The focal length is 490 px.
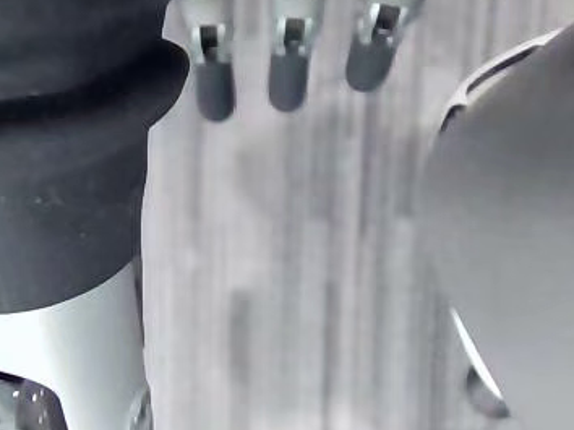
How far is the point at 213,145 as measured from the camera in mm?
645

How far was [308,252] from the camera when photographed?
622 millimetres

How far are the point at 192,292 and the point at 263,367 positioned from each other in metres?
0.136

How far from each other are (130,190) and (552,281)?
9.1cm

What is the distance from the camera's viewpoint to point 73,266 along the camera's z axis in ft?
0.220

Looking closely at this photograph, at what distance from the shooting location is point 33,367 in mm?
75

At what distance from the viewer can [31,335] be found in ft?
0.233

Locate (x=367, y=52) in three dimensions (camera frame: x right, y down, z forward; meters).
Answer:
(0.028, -0.056, 0.168)

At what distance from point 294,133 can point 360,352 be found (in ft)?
0.934

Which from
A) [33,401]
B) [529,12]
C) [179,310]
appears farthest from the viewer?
[179,310]

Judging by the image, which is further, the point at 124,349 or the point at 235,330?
the point at 235,330

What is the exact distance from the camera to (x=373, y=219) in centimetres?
60.2

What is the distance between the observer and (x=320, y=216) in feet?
2.022

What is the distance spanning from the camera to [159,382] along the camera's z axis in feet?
2.243

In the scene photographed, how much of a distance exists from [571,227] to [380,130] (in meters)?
0.507

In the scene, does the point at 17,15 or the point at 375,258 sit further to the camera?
the point at 375,258

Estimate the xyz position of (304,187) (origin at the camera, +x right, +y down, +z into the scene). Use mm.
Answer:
(21, -35, 620)

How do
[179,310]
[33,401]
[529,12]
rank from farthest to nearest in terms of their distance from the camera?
[179,310], [529,12], [33,401]

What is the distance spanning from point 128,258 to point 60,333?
0.015m

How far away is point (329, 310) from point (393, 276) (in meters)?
0.089

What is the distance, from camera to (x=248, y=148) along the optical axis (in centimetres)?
63.3

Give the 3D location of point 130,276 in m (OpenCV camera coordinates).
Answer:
(-0.026, 0.010, 0.081)
